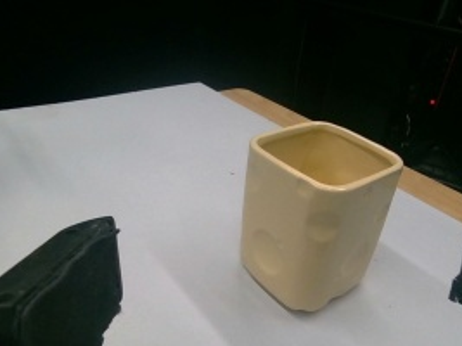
gripper aperture needed for the cream square cup located at (289, 255)?
(a) 9.8 centimeters
(b) 15.8 centimeters
(a) 9.8 centimeters

Give me the range from the camera to the cream square cup located at (289, 255).
(a) 8.9 centimeters
(b) 14.7 centimeters
(c) 5.4 centimeters
(d) 24.1 centimeters
(d) 24.1 centimeters

